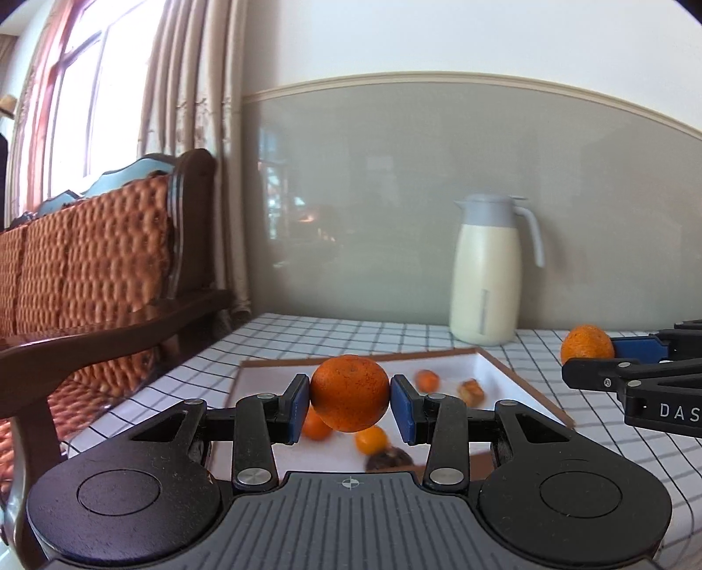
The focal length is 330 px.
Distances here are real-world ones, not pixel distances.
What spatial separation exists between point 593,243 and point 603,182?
0.482ft

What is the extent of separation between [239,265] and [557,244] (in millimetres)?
733

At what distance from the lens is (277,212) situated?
0.746 metres

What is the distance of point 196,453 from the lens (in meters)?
0.073

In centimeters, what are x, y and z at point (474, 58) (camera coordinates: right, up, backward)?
(28.4, 56.2, -56.0)

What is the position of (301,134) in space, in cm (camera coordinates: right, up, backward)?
(-11.5, 39.0, -68.8)

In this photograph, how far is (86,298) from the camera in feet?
2.155

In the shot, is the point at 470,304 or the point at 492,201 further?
the point at 470,304

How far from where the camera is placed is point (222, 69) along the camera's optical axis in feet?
2.083

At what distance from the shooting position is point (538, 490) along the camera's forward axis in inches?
1.99

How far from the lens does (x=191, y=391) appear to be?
0.401 meters

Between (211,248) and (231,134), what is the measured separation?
0.279 meters

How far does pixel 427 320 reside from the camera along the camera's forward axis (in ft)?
2.351

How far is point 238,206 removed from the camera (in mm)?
723

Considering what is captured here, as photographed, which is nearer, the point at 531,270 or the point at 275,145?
the point at 531,270

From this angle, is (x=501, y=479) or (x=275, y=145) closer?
(x=501, y=479)

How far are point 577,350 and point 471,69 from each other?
2.307 feet
